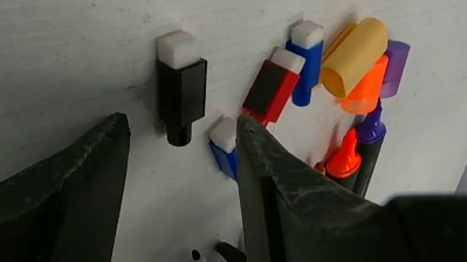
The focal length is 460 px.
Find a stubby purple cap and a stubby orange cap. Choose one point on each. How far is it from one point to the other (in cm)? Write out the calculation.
Stubby purple cap: pixel (398, 50), depth ≈ 26.7 cm
Stubby orange cap: pixel (362, 101), depth ≈ 25.7 cm
Offset across the image ≈ 3.8 cm
Depth offset = 26.7 - 25.7 = 1.0 cm
Total distance = √(offset across the image² + depth offset²) = √(3.8² + 1.0²) = 3.9 cm
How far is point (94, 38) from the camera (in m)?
0.132
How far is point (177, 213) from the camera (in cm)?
19.7
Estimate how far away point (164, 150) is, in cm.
17.4
